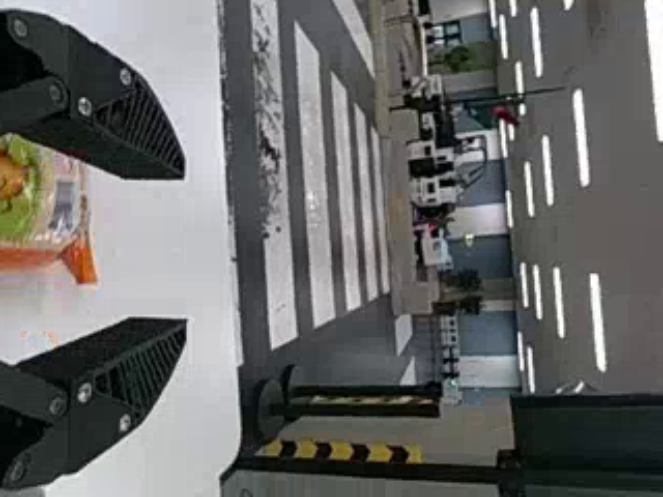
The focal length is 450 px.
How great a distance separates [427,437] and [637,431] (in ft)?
4.026

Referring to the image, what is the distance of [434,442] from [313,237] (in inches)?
64.42

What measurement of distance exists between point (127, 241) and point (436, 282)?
855.9 cm

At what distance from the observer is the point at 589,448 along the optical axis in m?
1.299

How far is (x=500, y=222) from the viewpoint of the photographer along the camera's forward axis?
14474 mm

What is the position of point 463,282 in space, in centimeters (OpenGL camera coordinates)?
(429.0, -111.6, -1466.9)

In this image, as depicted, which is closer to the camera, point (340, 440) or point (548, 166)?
point (340, 440)

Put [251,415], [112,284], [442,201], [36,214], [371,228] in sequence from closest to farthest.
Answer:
[36,214], [112,284], [251,415], [371,228], [442,201]

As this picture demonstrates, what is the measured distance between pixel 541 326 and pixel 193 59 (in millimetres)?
10546

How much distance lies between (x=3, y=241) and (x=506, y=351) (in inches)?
605.07

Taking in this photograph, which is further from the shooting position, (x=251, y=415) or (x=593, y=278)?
(x=593, y=278)

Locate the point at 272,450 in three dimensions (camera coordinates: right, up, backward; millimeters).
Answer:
(-303, -1036, -2305)

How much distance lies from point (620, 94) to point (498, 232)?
10.378 m

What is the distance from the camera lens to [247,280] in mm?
2279

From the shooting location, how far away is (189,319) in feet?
1.685

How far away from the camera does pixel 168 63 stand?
507 mm

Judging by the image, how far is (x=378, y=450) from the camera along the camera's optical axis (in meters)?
2.167

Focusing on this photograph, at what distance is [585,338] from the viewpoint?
641.8cm

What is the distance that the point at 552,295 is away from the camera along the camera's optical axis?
338.06 inches

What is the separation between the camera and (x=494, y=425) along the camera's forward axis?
8.091 ft

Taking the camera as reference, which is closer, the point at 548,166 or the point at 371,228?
the point at 371,228

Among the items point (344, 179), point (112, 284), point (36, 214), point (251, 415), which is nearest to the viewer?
point (36, 214)

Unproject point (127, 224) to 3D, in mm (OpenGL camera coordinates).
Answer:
(-195, 23, -429)
